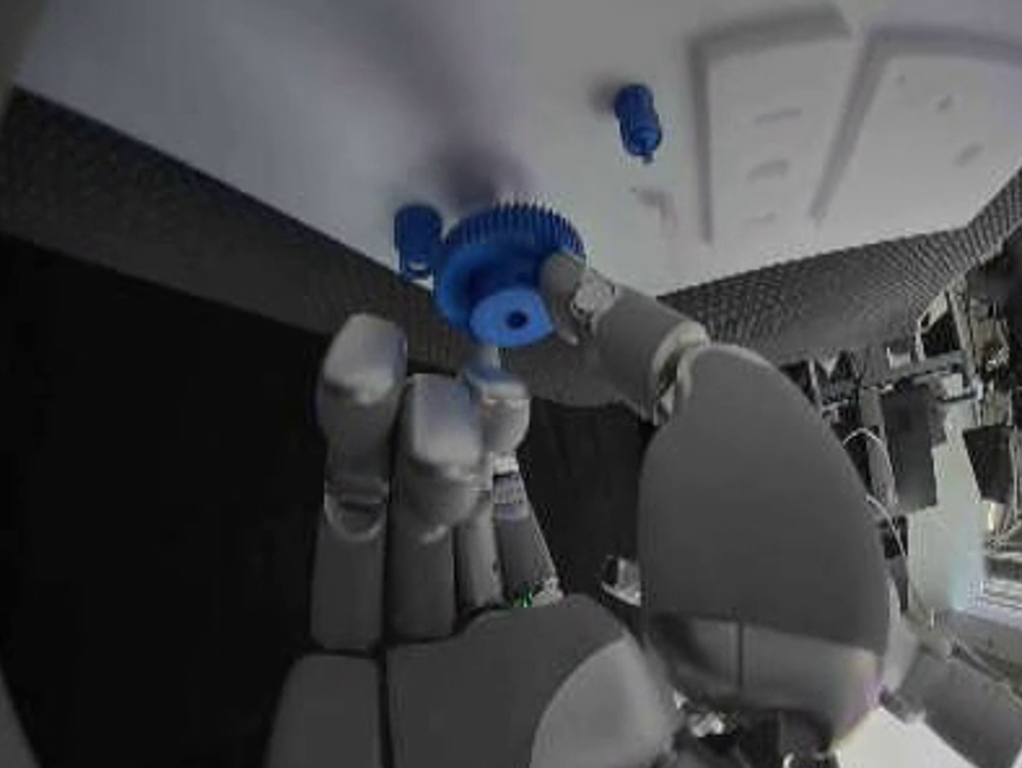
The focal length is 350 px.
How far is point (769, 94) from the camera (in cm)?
8.8
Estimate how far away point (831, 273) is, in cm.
23.9
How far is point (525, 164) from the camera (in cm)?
12.5
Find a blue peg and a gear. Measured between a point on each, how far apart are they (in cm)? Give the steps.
Blue peg: at (636, 118), depth ≈ 9.5 cm
Gear: at (509, 273), depth ≈ 11.9 cm
Offset in the image plane ≈ 5.5 cm
Depth offset = 11.9 − 9.5 = 2.4 cm
Total distance = √(offset in the image plane² + depth offset²) = √(5.5² + 2.4²) = 6.0 cm
